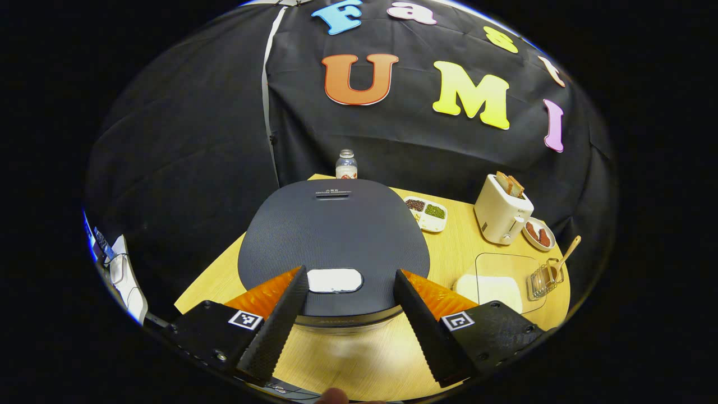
Question: Relative to the camera, is point 264,189 farther off than the white button at 335,280?
Answer: Yes

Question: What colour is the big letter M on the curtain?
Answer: yellow

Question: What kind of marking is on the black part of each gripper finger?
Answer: a black-and-white square marker

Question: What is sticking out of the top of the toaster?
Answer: slices of bread

